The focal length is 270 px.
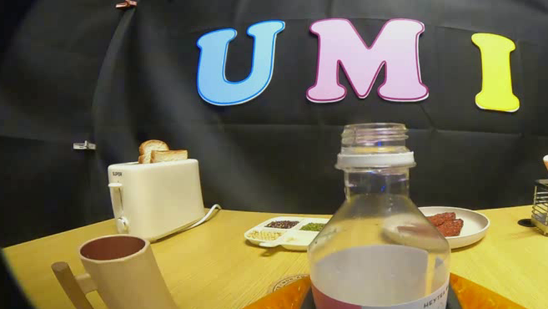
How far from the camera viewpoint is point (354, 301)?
0.275 ft

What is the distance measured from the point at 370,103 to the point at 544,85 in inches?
23.22

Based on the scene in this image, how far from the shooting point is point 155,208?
51.3 centimetres

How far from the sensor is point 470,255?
11.87 inches

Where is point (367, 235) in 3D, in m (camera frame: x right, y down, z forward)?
(0.032, 0.034, 0.091)

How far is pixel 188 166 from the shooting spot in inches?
24.54

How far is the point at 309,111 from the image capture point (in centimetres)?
76.7

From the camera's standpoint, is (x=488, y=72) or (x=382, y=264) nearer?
(x=382, y=264)

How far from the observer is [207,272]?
0.368m

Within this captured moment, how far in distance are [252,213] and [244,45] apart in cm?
59.0

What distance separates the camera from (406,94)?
674mm

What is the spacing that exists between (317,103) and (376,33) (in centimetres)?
30.3

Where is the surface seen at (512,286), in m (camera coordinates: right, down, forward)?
(0.255, 0.184, 0.190)

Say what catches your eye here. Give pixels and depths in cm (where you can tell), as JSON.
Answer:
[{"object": "handled cup", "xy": [124, 286]}, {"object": "divided tray", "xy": [287, 232], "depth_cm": 50.0}]

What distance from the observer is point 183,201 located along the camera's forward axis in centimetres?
60.1

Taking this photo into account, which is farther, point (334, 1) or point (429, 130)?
point (334, 1)

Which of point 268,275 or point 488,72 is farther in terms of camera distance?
point 488,72

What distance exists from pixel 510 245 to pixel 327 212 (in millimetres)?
510
